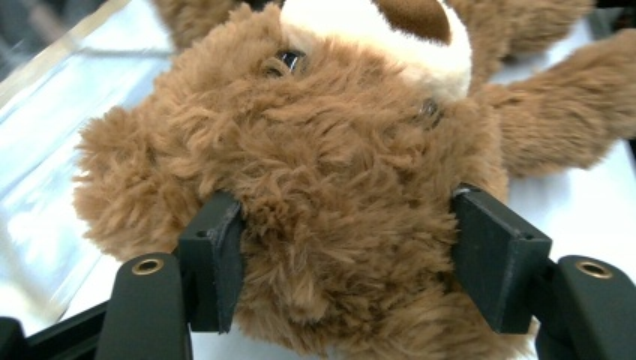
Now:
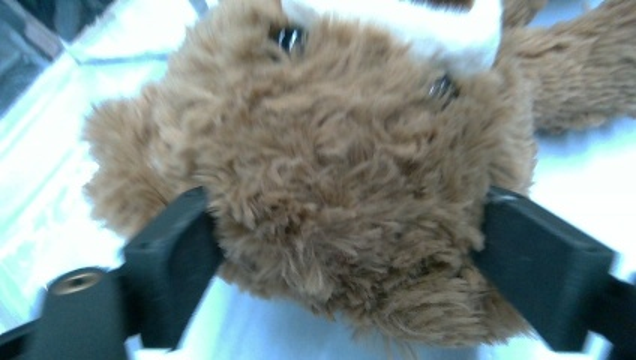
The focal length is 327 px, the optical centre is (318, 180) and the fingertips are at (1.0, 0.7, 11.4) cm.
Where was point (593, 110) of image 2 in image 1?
[548, 158]
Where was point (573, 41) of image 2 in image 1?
[526, 96]
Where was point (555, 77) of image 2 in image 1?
[513, 126]
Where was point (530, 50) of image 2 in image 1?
[490, 101]
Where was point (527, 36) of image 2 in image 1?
[487, 90]
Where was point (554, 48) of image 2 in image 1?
[510, 101]
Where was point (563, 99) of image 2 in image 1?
[522, 147]
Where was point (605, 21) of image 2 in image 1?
[551, 81]
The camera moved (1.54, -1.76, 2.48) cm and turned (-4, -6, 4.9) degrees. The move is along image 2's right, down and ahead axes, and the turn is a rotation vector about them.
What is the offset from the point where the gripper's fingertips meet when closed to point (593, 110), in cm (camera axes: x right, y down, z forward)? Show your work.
Same point in image 1: (548, 158)
Lens distortion: small
Corrected for the turn = (548, 158) rotated by (4, 6, -4.9) degrees = (602, 109)
Shift in x = 602 - 593 = 9 px, too small to triangulate
Depth ≈ 15.7 cm
Right of the camera ≈ 13.4 cm
Down from the camera ≈ -3.4 cm
From the fingertips = (right, down, depth) - fingertips = (13.4, -3.4, 15.7) - (1.0, 0.7, 11.4) = (12.4, -4.1, 4.3) cm
Between the fingers? no
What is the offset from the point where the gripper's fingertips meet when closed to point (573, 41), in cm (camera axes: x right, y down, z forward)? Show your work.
Same point in image 1: (526, 96)
Lens distortion: small
Corrected for the turn = (526, 96) rotated by (4, 6, -4.9) degrees = (574, 43)
Shift in y = 43 - 41 = 2 px, too small to triangulate
Depth ≈ 15.9 cm
Right of the camera ≈ 12.6 cm
Down from the camera ≈ -6.9 cm
From the fingertips = (right, down, depth) - fingertips = (12.6, -6.9, 15.9) - (1.0, 0.7, 11.4) = (11.6, -7.6, 4.5) cm
Between the fingers? no
